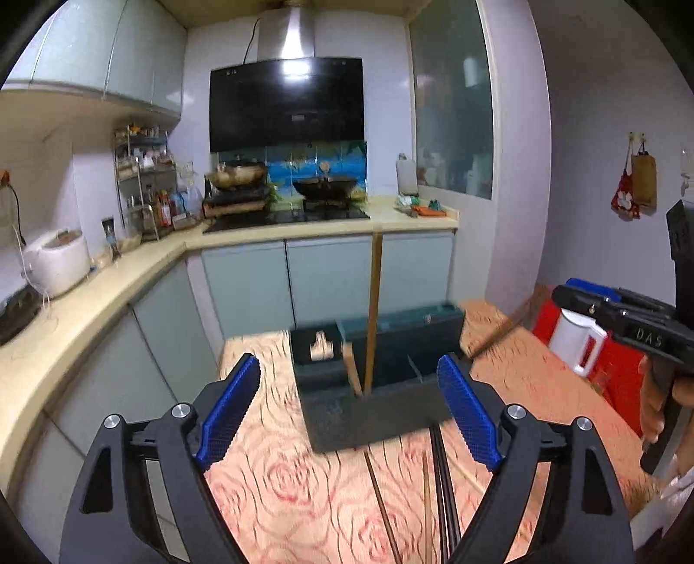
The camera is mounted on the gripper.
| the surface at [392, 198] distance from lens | 156.9 cm |
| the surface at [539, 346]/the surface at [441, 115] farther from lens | the surface at [441, 115] |
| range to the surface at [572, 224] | 150.7 cm |
